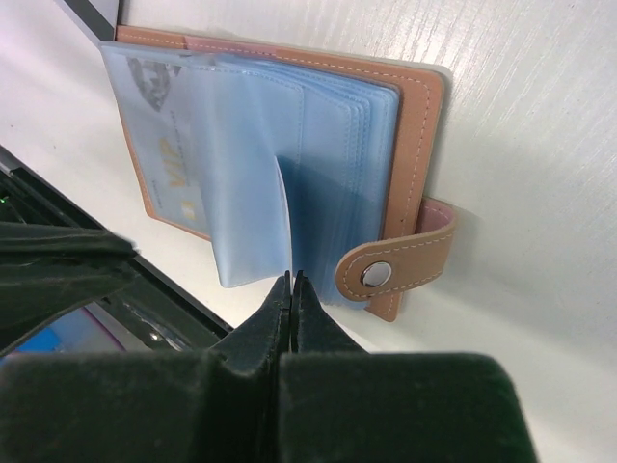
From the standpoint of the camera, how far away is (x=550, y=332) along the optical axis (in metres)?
0.13

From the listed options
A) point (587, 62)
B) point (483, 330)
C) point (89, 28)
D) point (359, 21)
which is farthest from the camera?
point (89, 28)

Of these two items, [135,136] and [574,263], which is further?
[135,136]

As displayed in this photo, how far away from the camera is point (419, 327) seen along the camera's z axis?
161 mm

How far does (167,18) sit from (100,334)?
0.45 metres

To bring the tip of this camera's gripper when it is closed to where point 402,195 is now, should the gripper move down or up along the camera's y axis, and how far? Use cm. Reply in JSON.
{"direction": "up", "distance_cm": 3.2}

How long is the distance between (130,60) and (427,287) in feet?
0.49

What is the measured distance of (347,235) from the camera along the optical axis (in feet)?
0.47

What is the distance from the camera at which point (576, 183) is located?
99mm

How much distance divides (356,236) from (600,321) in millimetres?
81

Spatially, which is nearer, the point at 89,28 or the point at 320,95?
the point at 320,95

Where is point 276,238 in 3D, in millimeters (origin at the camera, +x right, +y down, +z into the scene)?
(-16, 2, 169)

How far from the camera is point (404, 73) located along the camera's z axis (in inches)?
4.15

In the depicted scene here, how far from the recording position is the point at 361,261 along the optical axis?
0.371 ft

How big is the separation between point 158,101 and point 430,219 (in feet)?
0.39

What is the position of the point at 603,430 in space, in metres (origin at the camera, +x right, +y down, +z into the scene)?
(0.107, 0.072, 0.138)

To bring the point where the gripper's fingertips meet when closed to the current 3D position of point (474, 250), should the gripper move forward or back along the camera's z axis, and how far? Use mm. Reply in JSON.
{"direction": "back", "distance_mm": 23}

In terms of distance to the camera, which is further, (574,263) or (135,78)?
(135,78)

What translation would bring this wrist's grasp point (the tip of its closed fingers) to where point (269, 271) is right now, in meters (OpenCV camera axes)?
(-0.014, -0.002, 0.032)

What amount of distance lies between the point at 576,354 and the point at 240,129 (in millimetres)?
142

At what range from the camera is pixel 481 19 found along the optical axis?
9.1 cm

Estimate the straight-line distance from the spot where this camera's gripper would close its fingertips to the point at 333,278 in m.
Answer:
0.02

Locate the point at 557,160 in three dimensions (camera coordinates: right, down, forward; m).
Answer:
(0.065, -0.019, 0.099)

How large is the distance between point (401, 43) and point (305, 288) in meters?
0.08

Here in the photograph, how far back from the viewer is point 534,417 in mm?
153

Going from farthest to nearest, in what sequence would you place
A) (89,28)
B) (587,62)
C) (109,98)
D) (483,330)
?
(109,98) > (89,28) > (483,330) > (587,62)

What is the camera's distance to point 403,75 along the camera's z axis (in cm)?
10.6
